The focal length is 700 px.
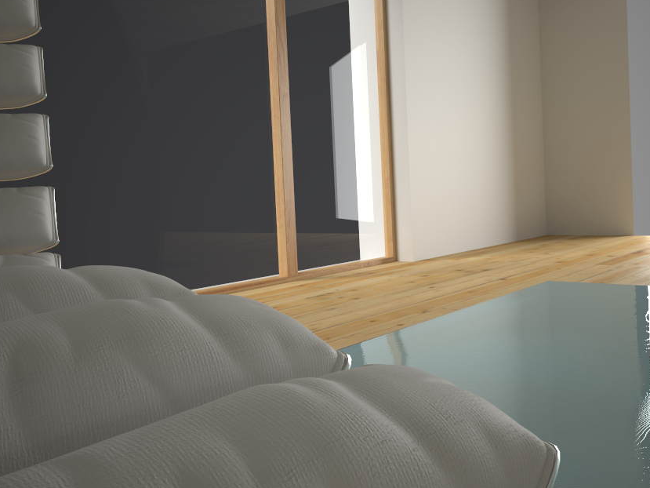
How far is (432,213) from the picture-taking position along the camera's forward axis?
459cm

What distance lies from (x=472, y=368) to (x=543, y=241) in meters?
3.84

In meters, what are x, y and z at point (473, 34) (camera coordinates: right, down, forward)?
(1.08, -1.53, 4.98)

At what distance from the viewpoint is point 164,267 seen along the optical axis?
3167 mm

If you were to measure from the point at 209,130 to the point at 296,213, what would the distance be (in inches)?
28.5

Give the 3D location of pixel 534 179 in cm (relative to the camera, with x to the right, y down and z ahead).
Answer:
(177, -55, 580)

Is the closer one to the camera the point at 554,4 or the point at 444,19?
the point at 444,19

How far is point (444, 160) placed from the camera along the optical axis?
469 cm

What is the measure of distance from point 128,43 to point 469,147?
273cm

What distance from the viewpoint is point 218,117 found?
338 centimetres

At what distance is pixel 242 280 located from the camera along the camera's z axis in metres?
3.53

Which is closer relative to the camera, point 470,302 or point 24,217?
point 24,217

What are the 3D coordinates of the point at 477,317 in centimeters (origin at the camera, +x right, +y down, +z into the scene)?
(55, 26, 251)

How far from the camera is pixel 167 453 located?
0.87ft

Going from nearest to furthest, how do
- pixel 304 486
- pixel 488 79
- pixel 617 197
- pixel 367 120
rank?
pixel 304 486
pixel 367 120
pixel 488 79
pixel 617 197

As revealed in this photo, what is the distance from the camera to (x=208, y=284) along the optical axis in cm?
336

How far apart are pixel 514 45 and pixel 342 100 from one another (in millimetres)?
2149

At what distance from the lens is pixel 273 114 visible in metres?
3.66

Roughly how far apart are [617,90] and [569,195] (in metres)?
0.94

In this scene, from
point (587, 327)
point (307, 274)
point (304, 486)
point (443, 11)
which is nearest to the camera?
point (304, 486)

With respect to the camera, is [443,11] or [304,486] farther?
[443,11]

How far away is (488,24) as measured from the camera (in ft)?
17.0

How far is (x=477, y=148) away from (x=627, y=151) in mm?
1396
